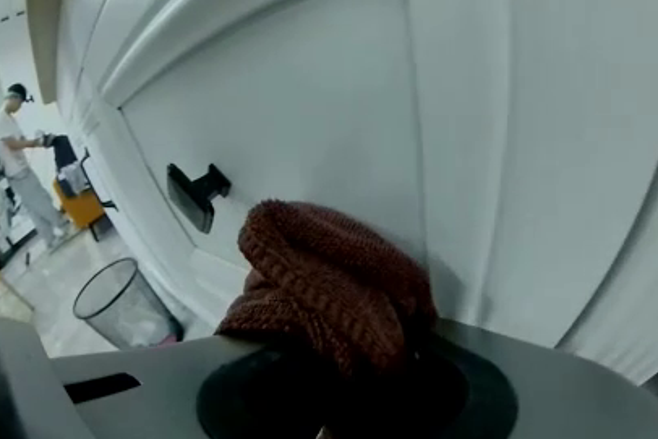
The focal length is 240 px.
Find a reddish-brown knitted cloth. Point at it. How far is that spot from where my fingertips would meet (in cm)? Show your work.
Where the fingertips would meet: at (341, 305), depth ≈ 10.7 cm
Reddish-brown knitted cloth: at (328, 284), depth ≈ 6.6 cm
Forward = object depth - fingertip depth = 6.6 - 10.7 = -4.1 cm
Right of the fingertips ≈ -0.1 cm
Down from the fingertips ≈ -2.7 cm
Total distance = √(forward² + right² + down²) = √((-4.1)² + (-0.1)² + (-2.7)²) = 4.9 cm
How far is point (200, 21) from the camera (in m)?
0.057
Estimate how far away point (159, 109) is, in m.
0.094
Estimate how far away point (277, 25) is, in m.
0.054
